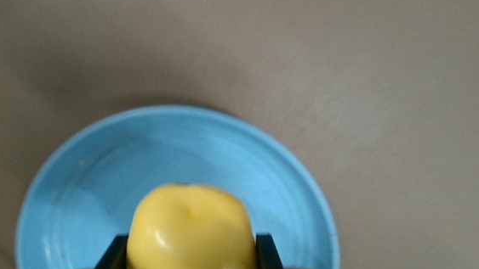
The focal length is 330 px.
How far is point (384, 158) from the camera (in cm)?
20.5
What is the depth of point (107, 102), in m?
0.205
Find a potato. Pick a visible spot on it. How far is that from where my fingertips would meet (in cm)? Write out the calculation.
Where the fingertips would meet: at (194, 258), depth: about 16.4 cm
Potato: at (190, 260), depth: about 12.9 cm
Forward = object depth - fingertip depth = 12.9 - 16.4 = -3.5 cm
Right of the fingertips: about 0.0 cm
Down from the fingertips: about -1.2 cm
Distance = sqrt(forward^2 + right^2 + down^2) = sqrt((-3.5)^2 + 0.0^2 + (-1.2)^2) = 3.7 cm
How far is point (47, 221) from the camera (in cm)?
20.5
